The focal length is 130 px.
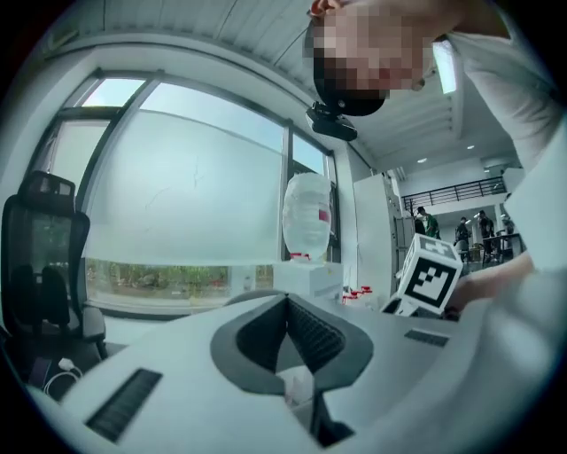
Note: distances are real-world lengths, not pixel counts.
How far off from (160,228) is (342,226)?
78.49 inches

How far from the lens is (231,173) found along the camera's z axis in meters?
1.110

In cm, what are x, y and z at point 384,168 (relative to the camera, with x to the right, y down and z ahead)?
(217.3, -125.6, 227.8)

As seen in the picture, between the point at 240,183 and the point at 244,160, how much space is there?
0.255 metres

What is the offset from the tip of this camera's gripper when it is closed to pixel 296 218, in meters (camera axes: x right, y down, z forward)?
(0.064, -0.098, 0.565)

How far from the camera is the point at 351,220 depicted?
5.507 ft

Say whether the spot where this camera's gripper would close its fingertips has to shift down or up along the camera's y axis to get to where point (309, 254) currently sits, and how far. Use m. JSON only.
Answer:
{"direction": "down", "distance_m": 0.088}

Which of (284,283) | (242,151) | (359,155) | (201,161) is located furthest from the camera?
(359,155)

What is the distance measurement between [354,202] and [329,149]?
3.508 feet

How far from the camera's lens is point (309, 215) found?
0.663 meters

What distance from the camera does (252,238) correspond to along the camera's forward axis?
3.830 ft

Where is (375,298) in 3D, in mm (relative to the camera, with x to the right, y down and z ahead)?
(1031, 790, 1201)

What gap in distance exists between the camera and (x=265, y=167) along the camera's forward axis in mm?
1324

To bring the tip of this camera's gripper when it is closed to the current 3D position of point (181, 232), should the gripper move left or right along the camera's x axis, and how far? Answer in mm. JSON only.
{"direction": "left", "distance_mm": 745}

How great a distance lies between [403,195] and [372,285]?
6719mm

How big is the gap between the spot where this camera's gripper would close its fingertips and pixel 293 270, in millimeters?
526

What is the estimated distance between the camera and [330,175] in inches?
78.65

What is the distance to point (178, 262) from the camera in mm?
804

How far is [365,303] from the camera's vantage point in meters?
1.109

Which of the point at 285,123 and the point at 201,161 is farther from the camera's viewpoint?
the point at 285,123

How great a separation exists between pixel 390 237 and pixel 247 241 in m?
1.516

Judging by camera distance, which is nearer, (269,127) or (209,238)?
(209,238)

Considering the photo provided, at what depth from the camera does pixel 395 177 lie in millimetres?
5123

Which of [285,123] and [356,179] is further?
[356,179]

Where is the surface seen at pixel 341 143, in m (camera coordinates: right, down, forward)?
(0.951, -1.351, 1.830)

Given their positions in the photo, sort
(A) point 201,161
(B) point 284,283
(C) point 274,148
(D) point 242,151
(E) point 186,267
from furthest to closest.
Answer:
(C) point 274,148
(D) point 242,151
(A) point 201,161
(E) point 186,267
(B) point 284,283

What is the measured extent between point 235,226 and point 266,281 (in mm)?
587
